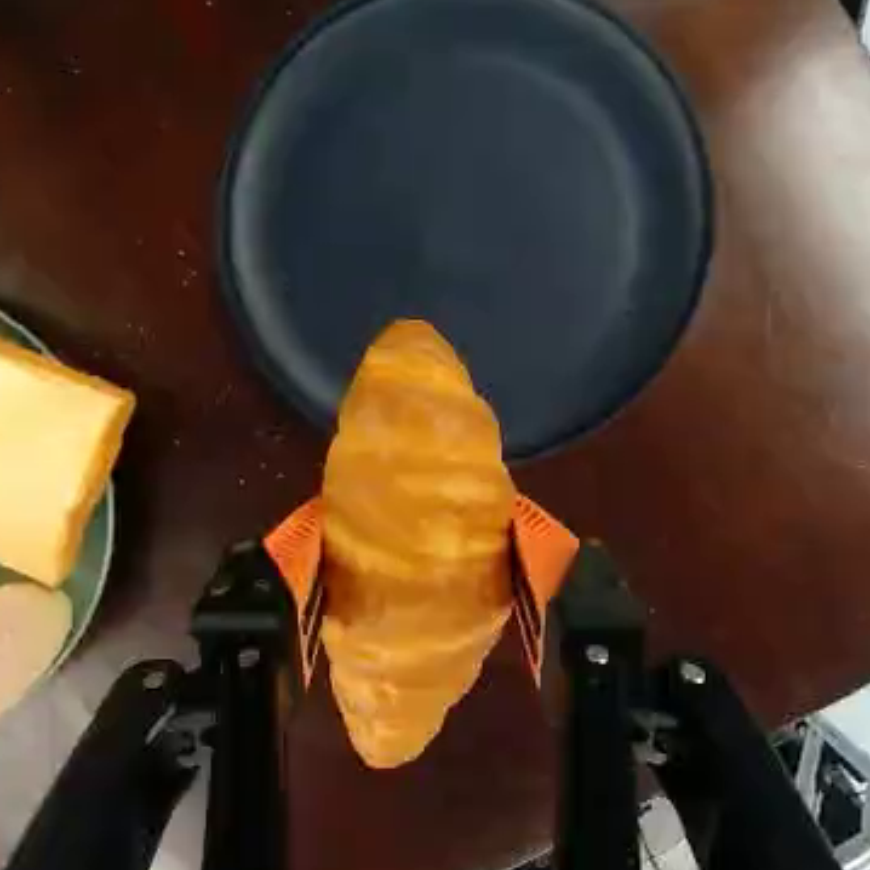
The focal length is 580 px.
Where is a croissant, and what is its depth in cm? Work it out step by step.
Pixel: (420, 488)
Edge pixels: (325, 544), (507, 544)
Span in the image = 507 - 325 = 182 px
Real span ≈ 5.2 cm
Distance = focal length * real span / span in the image = 580 * 5.2 / 182 = 16.6 cm
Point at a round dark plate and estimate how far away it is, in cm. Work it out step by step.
Pixel: (468, 153)
Edge pixels: (228, 165), (708, 250)
Span in the image = sqrt((708 - 228)^2 + (250 - 165)^2) = 487 px
Real span ≈ 25.6 cm
Distance = focal length * real span / span in the image = 580 * 25.6 / 487 = 30.5 cm
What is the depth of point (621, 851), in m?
0.089
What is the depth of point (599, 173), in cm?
30.9
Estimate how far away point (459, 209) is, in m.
0.314
